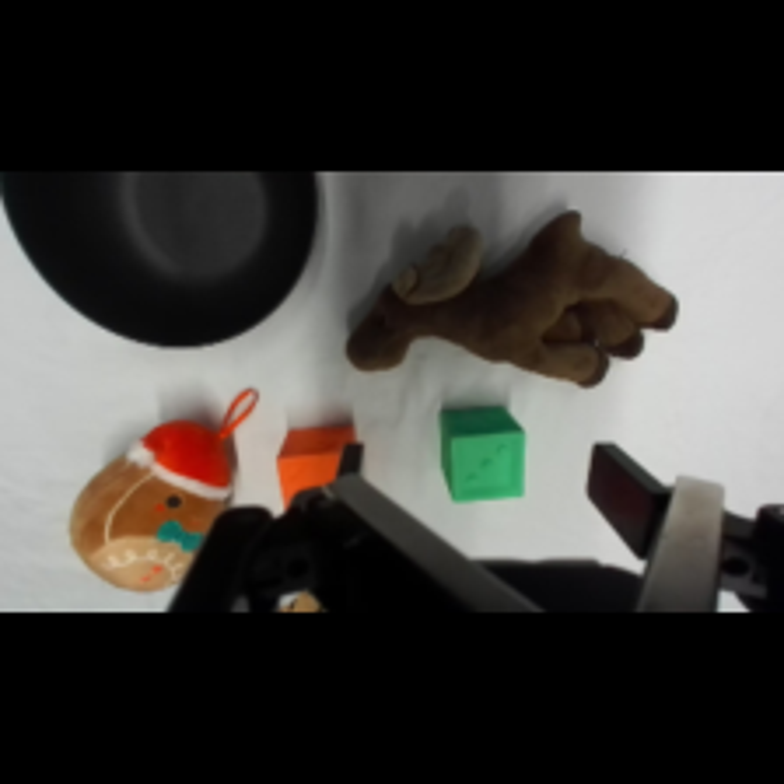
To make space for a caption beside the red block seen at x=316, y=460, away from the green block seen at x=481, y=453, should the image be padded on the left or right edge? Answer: left
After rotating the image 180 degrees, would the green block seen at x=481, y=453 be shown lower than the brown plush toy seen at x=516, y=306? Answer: no
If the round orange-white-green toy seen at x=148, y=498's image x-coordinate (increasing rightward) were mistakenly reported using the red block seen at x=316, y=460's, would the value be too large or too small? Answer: too large
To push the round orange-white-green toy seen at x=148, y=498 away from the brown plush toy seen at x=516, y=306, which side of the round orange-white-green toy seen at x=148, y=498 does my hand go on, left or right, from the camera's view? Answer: right
